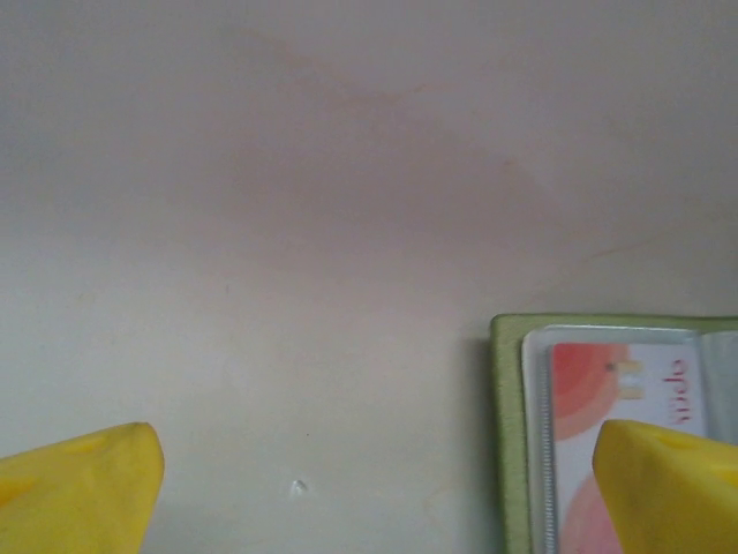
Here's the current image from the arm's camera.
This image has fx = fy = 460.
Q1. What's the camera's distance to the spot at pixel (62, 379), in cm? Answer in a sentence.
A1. From the viewpoint of this photo, the spot at pixel (62, 379) is 14 centimeters away.

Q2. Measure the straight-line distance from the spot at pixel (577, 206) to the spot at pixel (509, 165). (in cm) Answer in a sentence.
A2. The vector from the spot at pixel (577, 206) to the spot at pixel (509, 165) has a length of 3 centimeters.

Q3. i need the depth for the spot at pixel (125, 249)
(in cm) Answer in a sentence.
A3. From the lens, the spot at pixel (125, 249) is about 14 centimeters away.

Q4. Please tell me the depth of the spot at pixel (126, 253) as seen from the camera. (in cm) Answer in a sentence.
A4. Looking through the camera, the spot at pixel (126, 253) is about 14 centimeters away.

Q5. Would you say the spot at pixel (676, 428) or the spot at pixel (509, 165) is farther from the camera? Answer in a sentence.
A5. In this photo, of the spot at pixel (676, 428) and the spot at pixel (509, 165), the more distant one is the spot at pixel (509, 165).

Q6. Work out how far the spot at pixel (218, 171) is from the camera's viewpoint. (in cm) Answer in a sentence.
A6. Seen from the camera, the spot at pixel (218, 171) lies at a depth of 15 centimeters.

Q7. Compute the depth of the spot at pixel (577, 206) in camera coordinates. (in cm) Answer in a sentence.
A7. As far as I can tell, the spot at pixel (577, 206) is 16 centimeters from the camera.

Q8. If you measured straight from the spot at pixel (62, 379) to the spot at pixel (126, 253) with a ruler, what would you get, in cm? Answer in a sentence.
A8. Taking depth into account, the spot at pixel (62, 379) and the spot at pixel (126, 253) are 4 centimeters apart.

